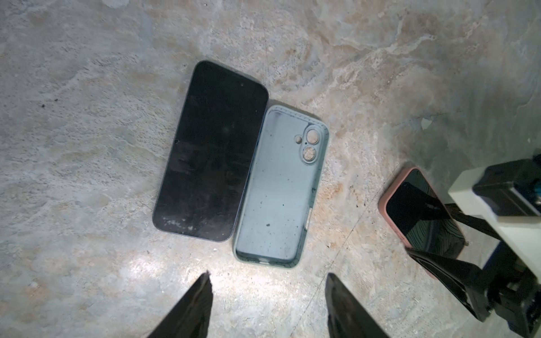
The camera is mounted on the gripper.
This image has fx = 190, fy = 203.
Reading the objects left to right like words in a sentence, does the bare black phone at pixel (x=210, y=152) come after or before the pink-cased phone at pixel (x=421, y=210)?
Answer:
before
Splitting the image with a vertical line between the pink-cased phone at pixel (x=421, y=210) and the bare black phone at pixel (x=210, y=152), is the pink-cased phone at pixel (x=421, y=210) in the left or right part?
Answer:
right
